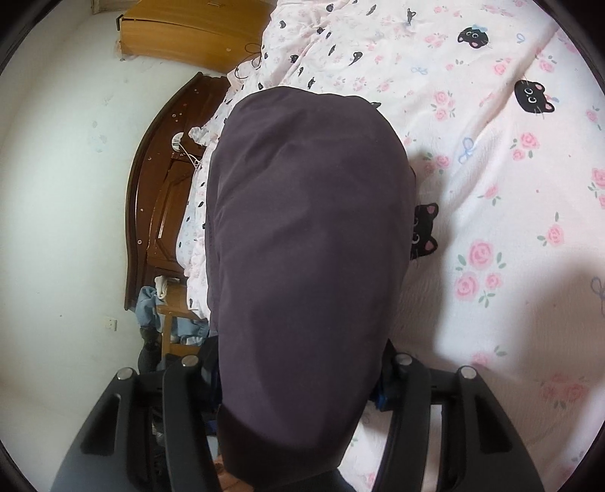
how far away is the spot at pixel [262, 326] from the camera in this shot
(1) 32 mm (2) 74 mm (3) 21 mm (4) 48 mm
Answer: (2)
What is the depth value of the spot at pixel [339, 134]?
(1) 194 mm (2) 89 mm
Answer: (2)
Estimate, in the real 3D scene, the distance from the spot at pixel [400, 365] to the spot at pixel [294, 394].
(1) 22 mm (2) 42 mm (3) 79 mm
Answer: (2)
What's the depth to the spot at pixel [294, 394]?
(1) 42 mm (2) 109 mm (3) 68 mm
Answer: (3)
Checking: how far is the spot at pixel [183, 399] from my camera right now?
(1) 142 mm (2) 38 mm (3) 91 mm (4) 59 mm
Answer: (4)
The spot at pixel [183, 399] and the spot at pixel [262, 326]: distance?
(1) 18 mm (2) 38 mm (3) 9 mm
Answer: (2)
